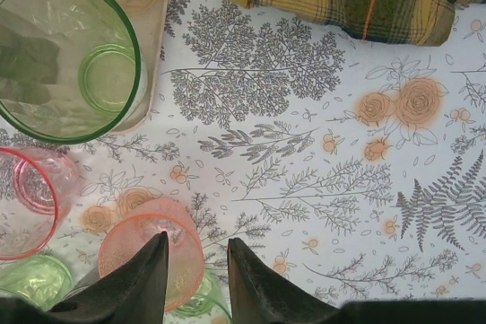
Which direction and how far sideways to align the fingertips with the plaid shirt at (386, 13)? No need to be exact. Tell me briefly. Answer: Estimate: 149mm to the right.
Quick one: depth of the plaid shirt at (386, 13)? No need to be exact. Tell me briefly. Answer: Approximately 282mm.
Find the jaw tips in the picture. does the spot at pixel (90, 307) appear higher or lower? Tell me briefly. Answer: In the picture, the spot at pixel (90, 307) appears lower than the jaw tips.
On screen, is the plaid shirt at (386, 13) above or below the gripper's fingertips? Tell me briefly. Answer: The plaid shirt at (386, 13) appears above the gripper's fingertips in the image.
